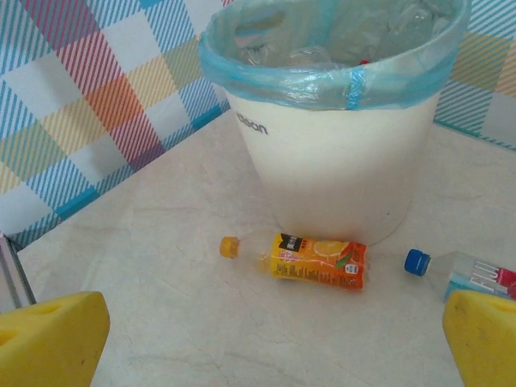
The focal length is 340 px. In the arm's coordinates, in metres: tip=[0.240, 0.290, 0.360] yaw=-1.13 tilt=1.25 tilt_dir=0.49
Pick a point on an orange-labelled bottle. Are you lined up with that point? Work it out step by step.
Orange-labelled bottle: at (317, 260)
Going straight down, the gripper lands: below the image
Error right in the image: about 0.010 m
Error up in the image: about 0.190 m
Image right, in the arm's axes = (cos(yaw), sin(yaw)) = (cos(-1.13), sin(-1.13)) = (0.427, -0.904)
Image up, in the arm's axes = (-sin(yaw), cos(yaw)) = (0.904, 0.427)
Move = error right * image right + error up * image up = 0.010 * (0.427, -0.904) + 0.190 * (0.904, 0.427) = (0.176, 0.072) m
Target = tip + move = (0.240, 0.290) + (0.176, 0.072) = (0.416, 0.362) m
Length of the move = sqrt(0.176^2 + 0.072^2) = 0.190 m
Lined up (within 0.02 m)? 0.190 >= 0.02, so no
